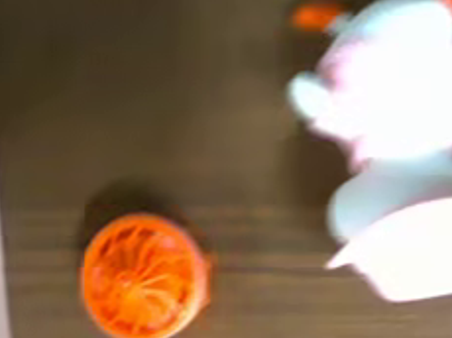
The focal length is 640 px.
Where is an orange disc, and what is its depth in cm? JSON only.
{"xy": [146, 270], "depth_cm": 25.6}
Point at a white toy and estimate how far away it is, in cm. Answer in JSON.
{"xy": [395, 97], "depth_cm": 21.3}
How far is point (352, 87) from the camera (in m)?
0.216
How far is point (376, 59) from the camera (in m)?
0.213
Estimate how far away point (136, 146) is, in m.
0.285
